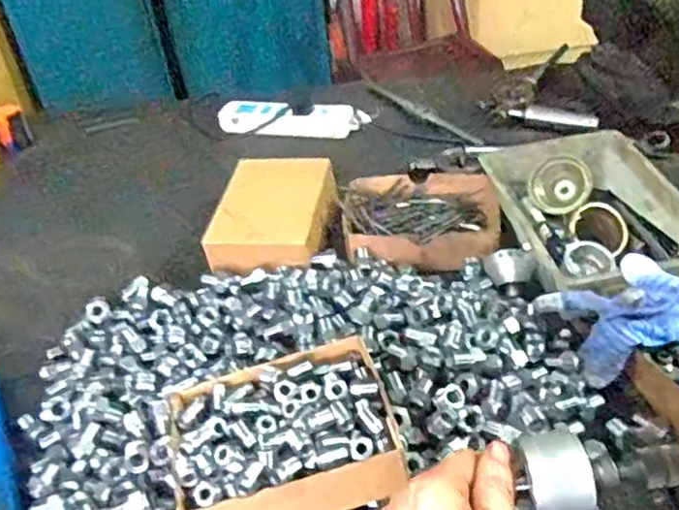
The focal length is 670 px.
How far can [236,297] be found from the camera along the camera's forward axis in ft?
2.317

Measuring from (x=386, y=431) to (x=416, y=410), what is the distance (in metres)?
0.098

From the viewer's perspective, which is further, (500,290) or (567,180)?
(567,180)

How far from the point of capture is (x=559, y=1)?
7.177ft

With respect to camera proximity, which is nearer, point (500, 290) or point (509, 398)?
point (509, 398)

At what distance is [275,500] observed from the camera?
45.0 cm

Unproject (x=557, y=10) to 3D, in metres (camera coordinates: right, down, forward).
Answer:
(0.716, -0.803, 2.202)

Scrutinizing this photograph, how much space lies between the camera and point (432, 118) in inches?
39.68

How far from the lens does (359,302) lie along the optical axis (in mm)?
653

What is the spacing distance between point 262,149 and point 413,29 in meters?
1.235

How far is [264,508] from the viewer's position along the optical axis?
1.477 ft

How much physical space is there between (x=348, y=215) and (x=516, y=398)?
297 millimetres

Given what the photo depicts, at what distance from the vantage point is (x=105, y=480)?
533 millimetres

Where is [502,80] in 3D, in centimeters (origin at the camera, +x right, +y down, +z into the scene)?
(26.0, -27.8, 107.3)

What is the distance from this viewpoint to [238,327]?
0.677 metres

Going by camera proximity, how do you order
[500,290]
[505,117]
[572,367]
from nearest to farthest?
[572,367] → [500,290] → [505,117]

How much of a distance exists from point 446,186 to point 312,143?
27.1 centimetres

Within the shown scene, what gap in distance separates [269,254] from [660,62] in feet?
2.194

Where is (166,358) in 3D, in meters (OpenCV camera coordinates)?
(-0.163, 0.097, 0.637)

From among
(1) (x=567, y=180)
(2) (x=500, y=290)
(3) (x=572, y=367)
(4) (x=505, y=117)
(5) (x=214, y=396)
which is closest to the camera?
(5) (x=214, y=396)

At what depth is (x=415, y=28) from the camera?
6.815ft

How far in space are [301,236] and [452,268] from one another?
16.6cm

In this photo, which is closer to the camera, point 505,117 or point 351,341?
point 351,341
